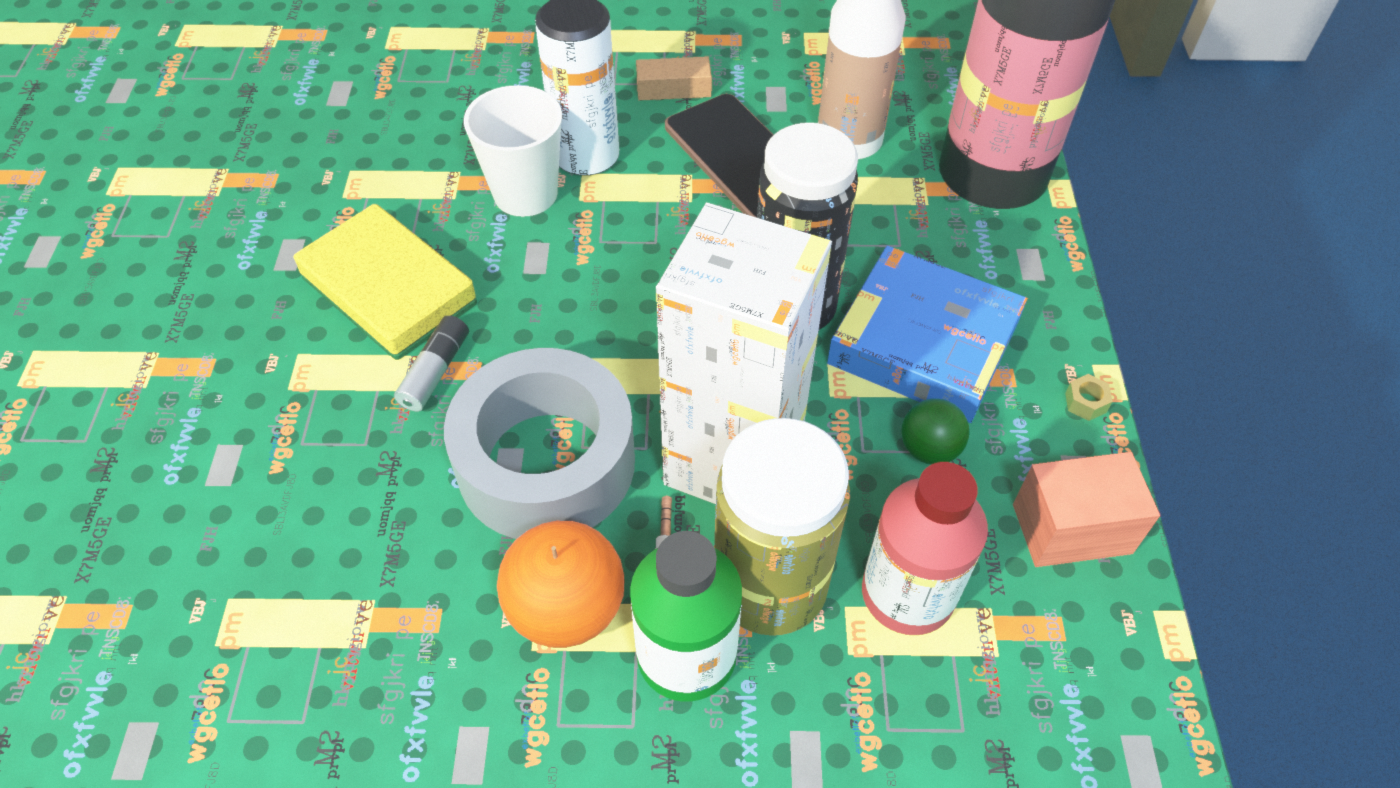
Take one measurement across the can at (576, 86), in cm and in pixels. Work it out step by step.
Physical span ≈ 5.1 cm
Edge pixels: (544, 89), (614, 84)
Span in pixels = √((614 − 544)² + (89 − 84)²) = 70 px
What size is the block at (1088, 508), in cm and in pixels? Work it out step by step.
Physical span ≈ 7.9 cm
Edge pixels: (1018, 518), (1152, 499)
Span in pixels = √((1152 − 1018)² + (518 − 499)²) = 135 px
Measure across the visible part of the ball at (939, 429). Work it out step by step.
Physical span ≈ 4.1 cm
Edge pixels: (902, 436), (968, 425)
Span in pixels = √((968 − 902)² + (436 − 425)²) = 67 px
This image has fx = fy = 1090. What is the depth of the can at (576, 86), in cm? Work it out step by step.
Distance from the camera = focal length × physical span ÷ span in pixels = 1090 × 5.1 ÷ 70 = 79.4 cm
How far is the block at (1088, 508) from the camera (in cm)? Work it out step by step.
Distance from the camera = focal length × physical span ÷ span in pixels = 1090 × 7.9 ÷ 135 = 63.8 cm
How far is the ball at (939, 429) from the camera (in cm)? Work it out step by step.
Distance from the camera = focal length × physical span ÷ span in pixels = 1090 × 4.1 ÷ 67 = 66.7 cm
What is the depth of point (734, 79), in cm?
93.9
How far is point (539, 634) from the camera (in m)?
0.60
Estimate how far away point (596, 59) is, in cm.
78.1
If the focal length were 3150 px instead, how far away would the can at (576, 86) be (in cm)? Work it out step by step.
Distance from the camera = focal length × physical span ÷ span in pixels = 3150 × 5.1 ÷ 70 = 229.5 cm
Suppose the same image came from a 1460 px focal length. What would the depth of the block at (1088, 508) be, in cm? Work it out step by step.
Distance from the camera = focal length × physical span ÷ span in pixels = 1460 × 7.9 ÷ 135 = 85.4 cm
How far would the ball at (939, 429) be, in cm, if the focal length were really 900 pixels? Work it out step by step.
Distance from the camera = focal length × physical span ÷ span in pixels = 900 × 4.1 ÷ 67 = 55.1 cm
